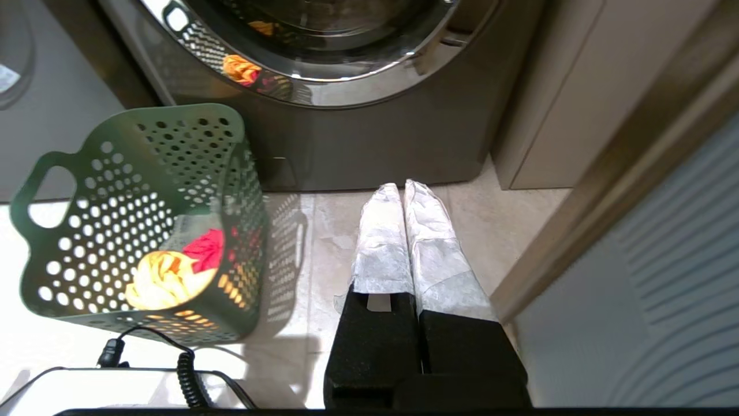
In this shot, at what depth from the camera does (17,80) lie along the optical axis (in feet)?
2.130

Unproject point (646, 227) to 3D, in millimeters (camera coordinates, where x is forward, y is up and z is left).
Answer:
(361, -22, -263)

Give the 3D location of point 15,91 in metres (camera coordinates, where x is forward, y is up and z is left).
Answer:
(0.662, 0.203, 0.644)

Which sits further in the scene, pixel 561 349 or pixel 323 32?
pixel 323 32

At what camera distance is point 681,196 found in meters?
0.318

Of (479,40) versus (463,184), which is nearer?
(479,40)

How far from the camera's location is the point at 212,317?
580mm

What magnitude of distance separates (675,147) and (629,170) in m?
0.035

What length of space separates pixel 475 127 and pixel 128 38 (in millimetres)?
640

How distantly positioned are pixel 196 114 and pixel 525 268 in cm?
63.1

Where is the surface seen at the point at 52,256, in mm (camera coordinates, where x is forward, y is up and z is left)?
(556, -77, 488)

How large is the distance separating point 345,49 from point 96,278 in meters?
0.586

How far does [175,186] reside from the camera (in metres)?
0.826

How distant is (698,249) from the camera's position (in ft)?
1.014

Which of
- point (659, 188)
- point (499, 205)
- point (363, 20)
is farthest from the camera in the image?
point (499, 205)

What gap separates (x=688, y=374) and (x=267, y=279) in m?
0.721

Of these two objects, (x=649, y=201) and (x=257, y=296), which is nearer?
(x=649, y=201)

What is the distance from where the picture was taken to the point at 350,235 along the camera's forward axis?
0.886 m

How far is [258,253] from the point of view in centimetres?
76.9

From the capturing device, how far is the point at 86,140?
0.636 meters

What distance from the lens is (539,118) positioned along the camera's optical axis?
0.726 metres

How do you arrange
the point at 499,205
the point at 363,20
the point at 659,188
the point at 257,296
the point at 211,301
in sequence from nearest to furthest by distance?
the point at 659,188 → the point at 211,301 → the point at 363,20 → the point at 257,296 → the point at 499,205

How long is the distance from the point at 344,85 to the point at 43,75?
0.529 m
